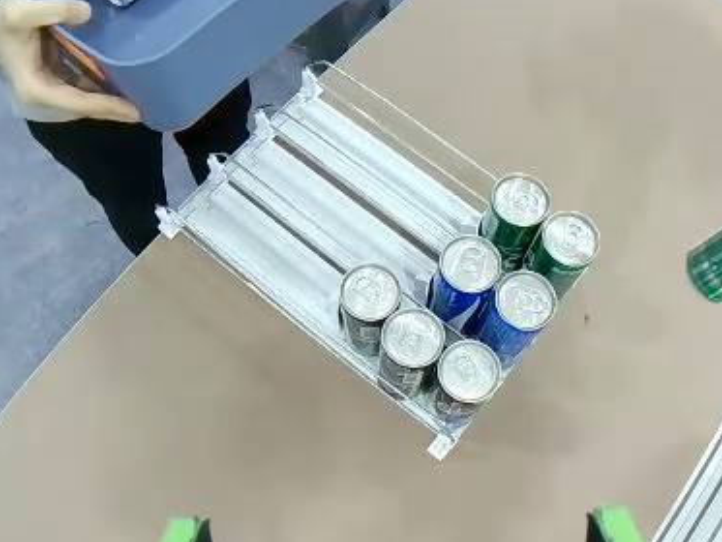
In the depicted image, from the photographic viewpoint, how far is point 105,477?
2.083 feet

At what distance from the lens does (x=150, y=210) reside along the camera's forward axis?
1.162 m

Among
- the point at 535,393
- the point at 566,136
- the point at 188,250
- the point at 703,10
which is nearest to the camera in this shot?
the point at 535,393

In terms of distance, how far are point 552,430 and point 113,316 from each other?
0.462 m

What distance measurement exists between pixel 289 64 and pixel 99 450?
4.843 ft

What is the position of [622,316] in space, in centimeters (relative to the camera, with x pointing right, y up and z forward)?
(27.4, -4.6, 69.6)

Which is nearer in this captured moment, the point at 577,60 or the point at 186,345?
the point at 186,345

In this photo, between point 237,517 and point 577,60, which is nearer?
point 237,517

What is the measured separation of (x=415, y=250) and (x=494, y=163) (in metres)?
0.142

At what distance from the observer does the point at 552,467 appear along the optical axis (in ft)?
2.102

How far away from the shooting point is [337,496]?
63.1 cm

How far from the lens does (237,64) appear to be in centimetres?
57.9

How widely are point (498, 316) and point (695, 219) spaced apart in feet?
1.124

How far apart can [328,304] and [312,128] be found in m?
0.208

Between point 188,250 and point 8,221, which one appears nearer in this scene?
point 188,250

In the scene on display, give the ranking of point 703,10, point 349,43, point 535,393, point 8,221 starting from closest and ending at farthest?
point 535,393 → point 703,10 → point 8,221 → point 349,43

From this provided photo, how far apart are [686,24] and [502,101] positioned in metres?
0.320

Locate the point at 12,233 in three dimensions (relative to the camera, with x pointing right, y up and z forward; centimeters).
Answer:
(-92.5, 10.9, 169.4)

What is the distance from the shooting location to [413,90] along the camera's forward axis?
795mm

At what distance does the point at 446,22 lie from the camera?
0.836 meters

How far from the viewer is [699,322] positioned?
0.694 metres

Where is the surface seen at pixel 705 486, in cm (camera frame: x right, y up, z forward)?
(42.1, -26.2, 75.3)

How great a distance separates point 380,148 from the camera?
0.760 metres
